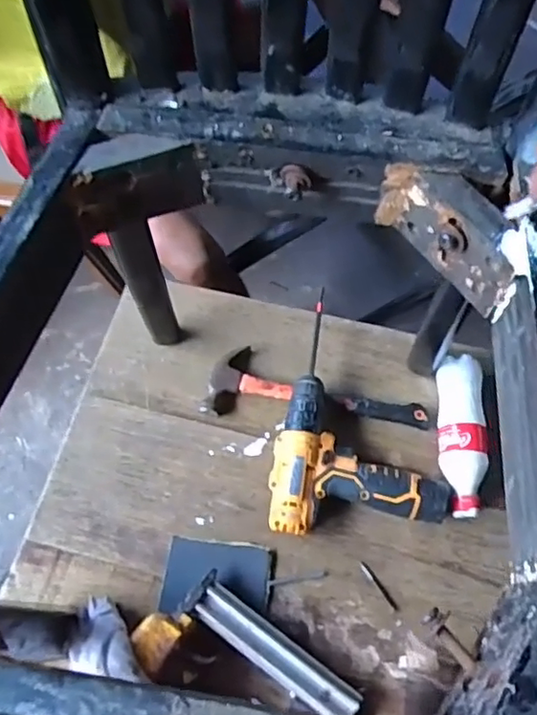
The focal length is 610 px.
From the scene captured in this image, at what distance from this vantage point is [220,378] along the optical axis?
2.550 ft

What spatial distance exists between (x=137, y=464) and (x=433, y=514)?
0.35 m

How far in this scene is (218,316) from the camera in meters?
0.84

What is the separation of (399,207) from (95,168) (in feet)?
0.71

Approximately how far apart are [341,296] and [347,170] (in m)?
0.91

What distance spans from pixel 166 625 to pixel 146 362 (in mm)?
328

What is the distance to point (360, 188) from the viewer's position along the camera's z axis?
0.44m

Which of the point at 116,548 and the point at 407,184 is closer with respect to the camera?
the point at 407,184

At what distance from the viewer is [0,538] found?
1.21 metres

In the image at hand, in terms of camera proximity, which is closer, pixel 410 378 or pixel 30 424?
pixel 410 378

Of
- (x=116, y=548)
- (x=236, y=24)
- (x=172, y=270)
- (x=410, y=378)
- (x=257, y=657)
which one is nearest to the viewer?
(x=236, y=24)

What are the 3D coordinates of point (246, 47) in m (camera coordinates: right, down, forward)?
(-0.015, -0.209, 0.418)

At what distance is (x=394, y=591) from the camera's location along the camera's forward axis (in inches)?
27.27

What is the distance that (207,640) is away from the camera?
63.9cm

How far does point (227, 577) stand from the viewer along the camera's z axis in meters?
0.68

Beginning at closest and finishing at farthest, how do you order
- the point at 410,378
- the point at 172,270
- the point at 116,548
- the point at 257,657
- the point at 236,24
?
the point at 236,24 < the point at 257,657 < the point at 116,548 < the point at 410,378 < the point at 172,270

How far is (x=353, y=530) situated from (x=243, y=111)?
19.28 inches

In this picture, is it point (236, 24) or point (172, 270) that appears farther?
point (172, 270)

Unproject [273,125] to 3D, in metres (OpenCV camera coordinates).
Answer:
(0.003, -0.159, 0.425)

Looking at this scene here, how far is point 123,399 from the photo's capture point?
0.78 metres

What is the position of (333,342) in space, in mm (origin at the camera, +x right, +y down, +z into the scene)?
(86, -19, 809)

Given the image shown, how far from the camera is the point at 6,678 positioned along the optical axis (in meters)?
0.28

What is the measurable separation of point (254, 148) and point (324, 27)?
0.09 m
